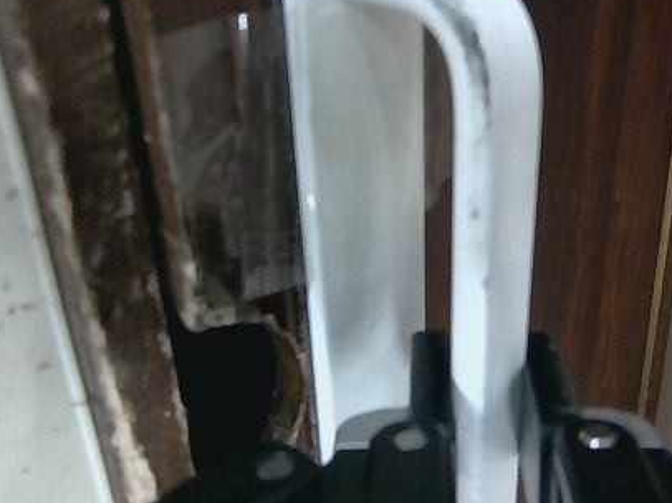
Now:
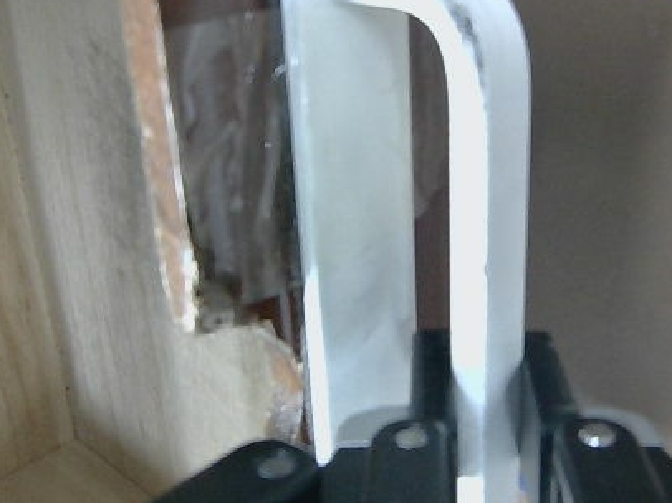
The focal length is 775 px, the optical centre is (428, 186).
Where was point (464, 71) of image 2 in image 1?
moved
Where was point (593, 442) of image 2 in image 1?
on the gripper
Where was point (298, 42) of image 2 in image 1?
moved
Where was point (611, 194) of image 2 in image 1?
out of view
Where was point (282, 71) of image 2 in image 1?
moved
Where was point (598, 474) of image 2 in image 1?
on the gripper
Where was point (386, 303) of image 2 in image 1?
moved
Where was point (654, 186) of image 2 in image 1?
out of view
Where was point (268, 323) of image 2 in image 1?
moved
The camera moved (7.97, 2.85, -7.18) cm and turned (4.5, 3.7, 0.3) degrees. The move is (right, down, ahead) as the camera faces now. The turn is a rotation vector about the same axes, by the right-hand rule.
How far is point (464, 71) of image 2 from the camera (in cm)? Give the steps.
Match in image 1: it moved, so can't triangulate
Estimated depth ≈ 12.0 cm
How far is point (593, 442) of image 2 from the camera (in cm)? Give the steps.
Match in image 1: it moves with the camera, so can't triangulate
Estimated depth ≈ 10.9 cm
